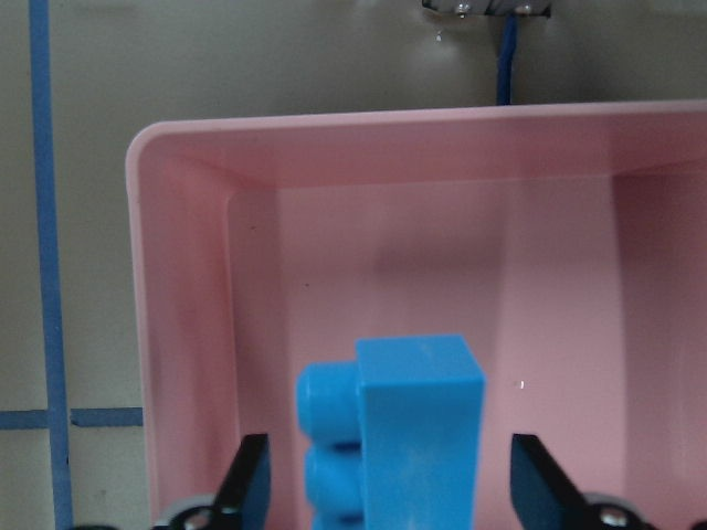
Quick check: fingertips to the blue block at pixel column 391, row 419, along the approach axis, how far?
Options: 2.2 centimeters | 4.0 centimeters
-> 2.2 centimeters
